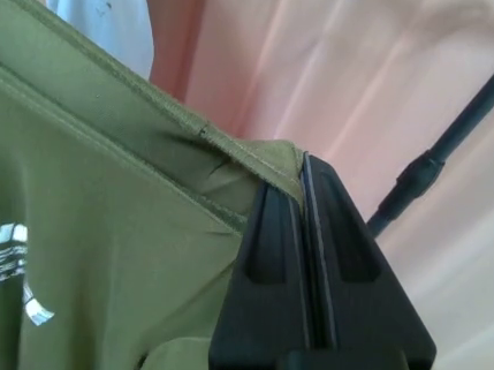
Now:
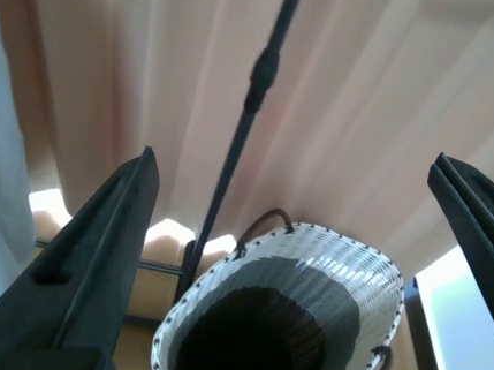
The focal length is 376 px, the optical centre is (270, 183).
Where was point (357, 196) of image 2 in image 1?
[465, 341]
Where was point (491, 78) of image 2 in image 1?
out of view
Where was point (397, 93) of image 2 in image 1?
out of view
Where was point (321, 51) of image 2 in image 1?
[472, 160]
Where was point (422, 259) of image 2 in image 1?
out of view
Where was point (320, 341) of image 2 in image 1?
out of view
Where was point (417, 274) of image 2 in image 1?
out of view
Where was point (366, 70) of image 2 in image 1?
out of view
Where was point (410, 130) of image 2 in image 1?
out of view
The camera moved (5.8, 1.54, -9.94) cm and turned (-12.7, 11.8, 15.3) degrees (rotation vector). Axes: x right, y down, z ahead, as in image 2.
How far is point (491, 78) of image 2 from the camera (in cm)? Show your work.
Same point in image 1: out of view, so can't triangulate
Depth ≈ 74.2 cm
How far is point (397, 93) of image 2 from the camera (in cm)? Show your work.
Same point in image 1: out of view, so can't triangulate
Depth ≈ 76.7 cm
